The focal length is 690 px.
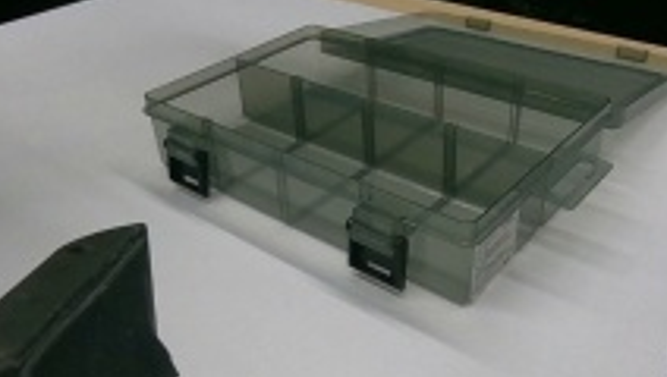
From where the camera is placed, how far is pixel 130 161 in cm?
38.0

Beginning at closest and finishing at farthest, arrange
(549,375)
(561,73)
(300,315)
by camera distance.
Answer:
(549,375) < (300,315) < (561,73)

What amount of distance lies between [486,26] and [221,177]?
0.27 metres

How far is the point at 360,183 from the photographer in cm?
27.2

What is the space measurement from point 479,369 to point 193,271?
0.422ft

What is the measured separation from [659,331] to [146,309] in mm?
218

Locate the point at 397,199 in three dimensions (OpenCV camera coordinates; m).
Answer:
(0.025, 0.004, 0.263)

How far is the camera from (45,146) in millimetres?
402

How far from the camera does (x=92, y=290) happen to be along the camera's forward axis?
7.8 centimetres

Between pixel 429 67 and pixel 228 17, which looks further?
pixel 228 17

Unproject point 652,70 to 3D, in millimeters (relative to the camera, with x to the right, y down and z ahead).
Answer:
(204, -75, 433)

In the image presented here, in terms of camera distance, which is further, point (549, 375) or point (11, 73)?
point (11, 73)

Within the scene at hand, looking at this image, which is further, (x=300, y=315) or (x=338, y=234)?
(x=338, y=234)

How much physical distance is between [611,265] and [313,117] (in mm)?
171

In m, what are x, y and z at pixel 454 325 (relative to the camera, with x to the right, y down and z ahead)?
(0.047, 0.053, 0.259)

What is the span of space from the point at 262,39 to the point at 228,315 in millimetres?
310

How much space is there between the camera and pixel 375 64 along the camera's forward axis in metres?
0.41

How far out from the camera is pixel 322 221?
30.2 centimetres

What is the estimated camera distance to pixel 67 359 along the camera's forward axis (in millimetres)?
71

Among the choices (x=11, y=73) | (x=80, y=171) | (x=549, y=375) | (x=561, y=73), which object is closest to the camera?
(x=549, y=375)

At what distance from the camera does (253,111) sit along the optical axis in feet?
1.33

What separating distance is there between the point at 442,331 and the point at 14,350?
8.20 inches

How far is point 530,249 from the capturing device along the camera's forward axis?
0.30m
